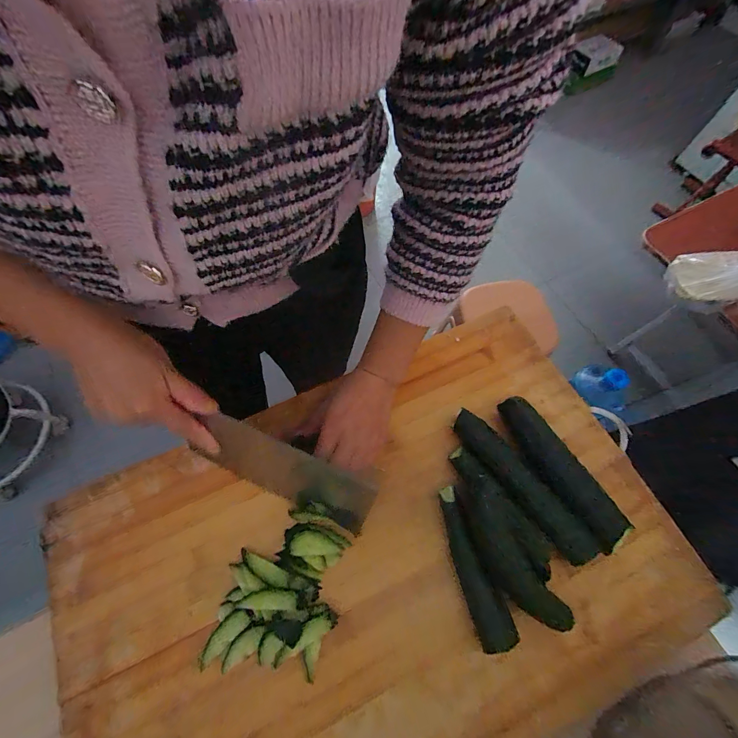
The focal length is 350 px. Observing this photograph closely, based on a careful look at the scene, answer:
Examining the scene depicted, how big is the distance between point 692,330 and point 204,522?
133.7 centimetres

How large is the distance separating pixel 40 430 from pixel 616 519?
1.381 meters

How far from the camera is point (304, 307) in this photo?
1.502 feet

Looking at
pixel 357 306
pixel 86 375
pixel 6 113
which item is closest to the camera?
pixel 6 113

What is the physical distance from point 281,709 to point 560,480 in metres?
0.316

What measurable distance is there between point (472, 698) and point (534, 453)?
0.719ft

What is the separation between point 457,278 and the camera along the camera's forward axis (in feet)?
1.019

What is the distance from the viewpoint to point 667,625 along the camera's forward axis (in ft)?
1.075

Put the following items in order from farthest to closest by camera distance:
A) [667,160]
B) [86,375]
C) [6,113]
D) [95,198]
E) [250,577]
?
[667,160] → [250,577] → [86,375] → [95,198] → [6,113]

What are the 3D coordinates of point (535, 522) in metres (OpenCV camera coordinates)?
(0.157, 0.144, 0.331)

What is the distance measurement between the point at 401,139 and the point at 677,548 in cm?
44.8

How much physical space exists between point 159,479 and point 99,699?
175 millimetres

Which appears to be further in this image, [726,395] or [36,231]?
[726,395]

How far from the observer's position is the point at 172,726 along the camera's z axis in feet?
0.943

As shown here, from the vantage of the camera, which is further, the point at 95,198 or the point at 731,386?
the point at 731,386

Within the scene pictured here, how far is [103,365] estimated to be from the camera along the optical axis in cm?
27.3

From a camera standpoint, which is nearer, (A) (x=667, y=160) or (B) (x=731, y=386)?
(B) (x=731, y=386)

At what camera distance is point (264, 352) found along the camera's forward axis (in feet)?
1.404

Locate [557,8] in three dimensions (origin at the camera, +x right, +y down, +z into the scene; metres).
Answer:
(0.095, -0.181, 0.177)

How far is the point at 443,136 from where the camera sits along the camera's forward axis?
0.726 feet

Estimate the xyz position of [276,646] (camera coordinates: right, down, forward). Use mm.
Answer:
(-78, 234, 296)

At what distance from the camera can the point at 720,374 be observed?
928 mm

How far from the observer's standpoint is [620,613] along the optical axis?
0.325 meters
